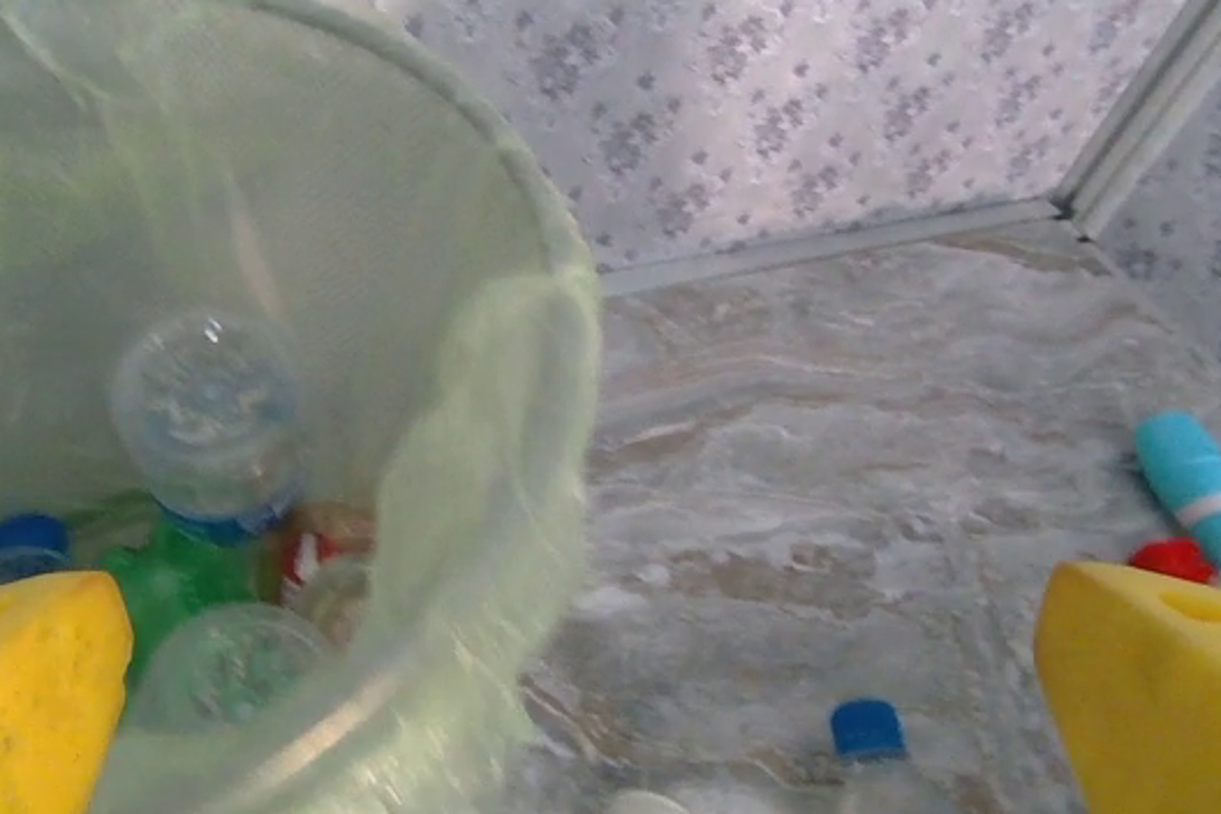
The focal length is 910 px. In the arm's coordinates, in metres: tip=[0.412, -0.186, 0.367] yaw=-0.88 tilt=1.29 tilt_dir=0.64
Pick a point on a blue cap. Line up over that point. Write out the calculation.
Blue cap: pixel (28, 537)
Spot straight below the gripper: below the picture
Gap right in the picture ≈ -0.188 m
Gap up in the picture ≈ 0.167 m
Picture right, in the arm's axes = (cos(yaw), sin(yaw)) = (cos(-0.88), sin(-0.88)) = (0.637, -0.771)
Picture up, in the arm's axes = (-sin(yaw), cos(yaw)) = (0.771, 0.637)
Move = gap right · picture right + gap up · picture up = -0.188 · (0.637, -0.771) + 0.167 · (0.771, 0.637) = (0.009, 0.251) m
New position = tip + move = (0.412, -0.186) + (0.009, 0.251) = (0.421, 0.065) m
Length of the move = √(0.009² + 0.251²) = 0.251 m
Lined up before the move (within 0.02 m)? 0.251 ≥ 0.02, so no
